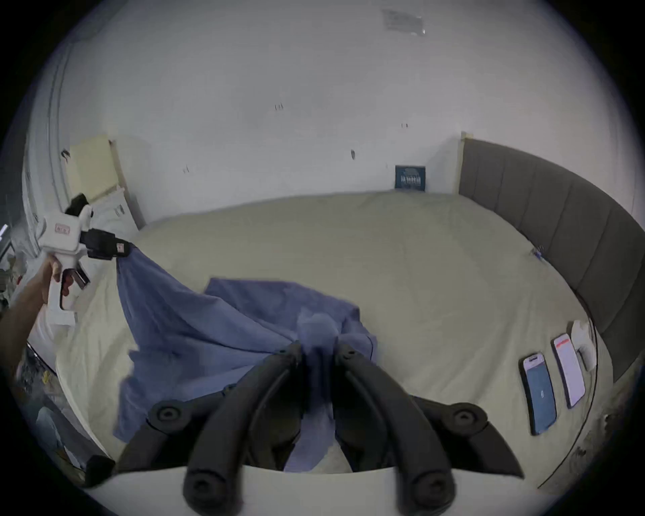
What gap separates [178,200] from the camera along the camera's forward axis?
988mm

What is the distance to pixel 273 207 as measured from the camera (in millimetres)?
843

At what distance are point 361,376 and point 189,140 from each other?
1.27 m

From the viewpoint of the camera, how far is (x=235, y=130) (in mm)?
769

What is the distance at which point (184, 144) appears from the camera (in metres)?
0.78

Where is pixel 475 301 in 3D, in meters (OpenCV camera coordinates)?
(0.299, 0.085, 0.289)

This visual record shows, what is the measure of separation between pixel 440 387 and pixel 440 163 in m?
1.05

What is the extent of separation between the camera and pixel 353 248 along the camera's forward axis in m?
0.48

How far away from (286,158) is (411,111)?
680mm

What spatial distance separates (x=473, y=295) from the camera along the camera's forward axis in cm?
30.1

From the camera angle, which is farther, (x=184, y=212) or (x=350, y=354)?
(x=184, y=212)

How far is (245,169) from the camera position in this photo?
0.90 meters

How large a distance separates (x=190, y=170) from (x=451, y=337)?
4.425 ft

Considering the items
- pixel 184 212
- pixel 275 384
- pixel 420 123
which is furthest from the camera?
pixel 184 212

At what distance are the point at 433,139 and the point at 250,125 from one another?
37.16 inches

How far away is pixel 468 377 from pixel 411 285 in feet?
0.68

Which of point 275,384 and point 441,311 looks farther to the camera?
point 441,311

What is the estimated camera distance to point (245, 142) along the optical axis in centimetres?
81.4

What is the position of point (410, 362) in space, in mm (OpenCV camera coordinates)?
(129, 154, 237)

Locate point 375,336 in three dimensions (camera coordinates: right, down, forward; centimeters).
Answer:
(8.4, 12.4, 28.0)

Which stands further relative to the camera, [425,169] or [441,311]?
[425,169]

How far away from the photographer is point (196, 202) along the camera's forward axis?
1.00m

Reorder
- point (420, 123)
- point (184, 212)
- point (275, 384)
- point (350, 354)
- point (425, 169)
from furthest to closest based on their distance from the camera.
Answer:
point (184, 212) → point (425, 169) → point (420, 123) → point (350, 354) → point (275, 384)
